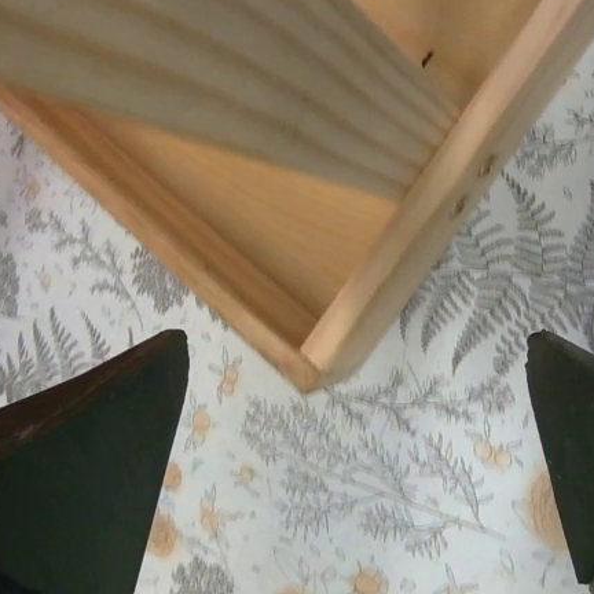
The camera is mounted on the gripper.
Distance from the claw tips to the wooden beam located at <197, 33> is estimated at 7.8 cm.
